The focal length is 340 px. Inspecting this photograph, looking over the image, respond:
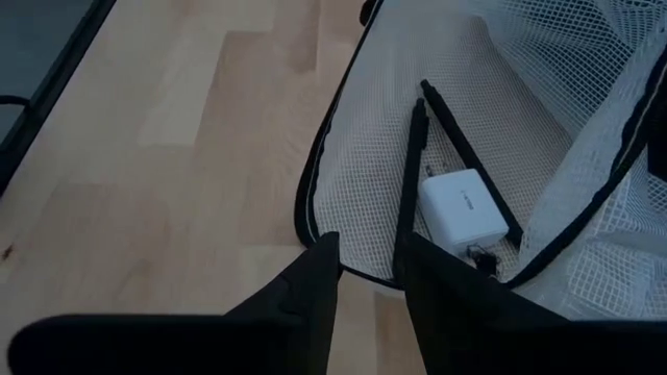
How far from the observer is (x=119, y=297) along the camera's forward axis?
19.5cm

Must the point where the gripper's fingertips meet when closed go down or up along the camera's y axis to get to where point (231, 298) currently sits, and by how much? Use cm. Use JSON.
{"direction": "down", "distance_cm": 4.5}

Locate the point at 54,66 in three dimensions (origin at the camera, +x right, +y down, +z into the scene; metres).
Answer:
(-0.243, -0.106, 0.288)

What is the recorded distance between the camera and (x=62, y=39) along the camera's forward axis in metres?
0.31

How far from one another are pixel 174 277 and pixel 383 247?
0.13m

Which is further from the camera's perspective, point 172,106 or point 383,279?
point 172,106

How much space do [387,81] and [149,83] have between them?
19.9 cm

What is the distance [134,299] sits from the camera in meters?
0.19

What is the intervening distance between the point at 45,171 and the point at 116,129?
53 millimetres

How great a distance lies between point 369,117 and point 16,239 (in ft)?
0.81

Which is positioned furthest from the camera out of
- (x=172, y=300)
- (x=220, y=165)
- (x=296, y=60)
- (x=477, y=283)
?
(x=296, y=60)

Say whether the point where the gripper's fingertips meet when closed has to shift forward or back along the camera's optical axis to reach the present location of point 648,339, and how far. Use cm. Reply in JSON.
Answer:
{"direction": "back", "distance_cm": 7.5}

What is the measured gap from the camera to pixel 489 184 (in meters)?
0.23

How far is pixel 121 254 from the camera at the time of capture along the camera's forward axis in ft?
0.68

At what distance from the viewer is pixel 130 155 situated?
24.5cm

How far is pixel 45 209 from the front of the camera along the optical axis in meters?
0.22

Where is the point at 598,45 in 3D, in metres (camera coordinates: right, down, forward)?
(0.193, -0.106, 0.246)

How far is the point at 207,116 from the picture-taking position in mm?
266

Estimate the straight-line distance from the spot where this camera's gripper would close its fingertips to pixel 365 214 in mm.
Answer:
118

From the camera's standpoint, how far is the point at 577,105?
0.26 metres

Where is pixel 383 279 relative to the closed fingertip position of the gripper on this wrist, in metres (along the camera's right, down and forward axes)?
(0.018, 0.036, 0.096)

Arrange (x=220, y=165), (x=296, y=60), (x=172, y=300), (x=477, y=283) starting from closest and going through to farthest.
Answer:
(x=477, y=283) → (x=172, y=300) → (x=220, y=165) → (x=296, y=60)

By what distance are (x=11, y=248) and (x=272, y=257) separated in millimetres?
160

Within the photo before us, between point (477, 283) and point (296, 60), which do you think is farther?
point (296, 60)

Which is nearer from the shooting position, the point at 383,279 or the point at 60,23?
the point at 383,279

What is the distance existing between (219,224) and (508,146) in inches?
8.54

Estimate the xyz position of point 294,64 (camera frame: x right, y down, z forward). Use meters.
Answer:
(-0.038, -0.111, 0.301)
